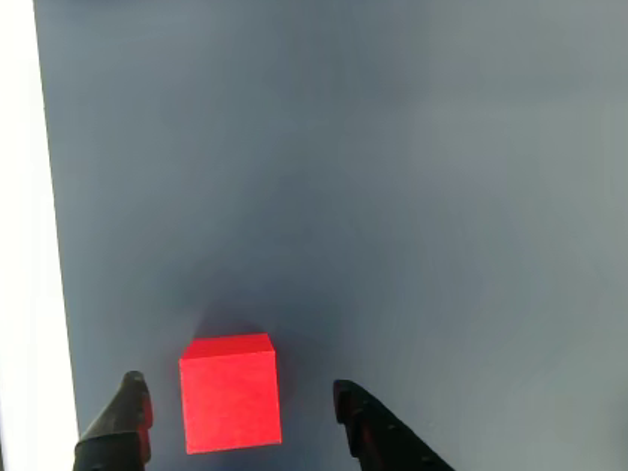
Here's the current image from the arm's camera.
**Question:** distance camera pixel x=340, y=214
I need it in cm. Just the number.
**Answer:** 19.7

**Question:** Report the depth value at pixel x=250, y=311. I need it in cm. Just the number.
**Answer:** 18.8

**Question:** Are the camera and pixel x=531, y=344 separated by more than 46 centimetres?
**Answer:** no

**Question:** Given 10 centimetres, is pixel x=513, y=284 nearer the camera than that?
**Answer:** no

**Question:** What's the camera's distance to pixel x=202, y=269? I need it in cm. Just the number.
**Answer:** 18.4

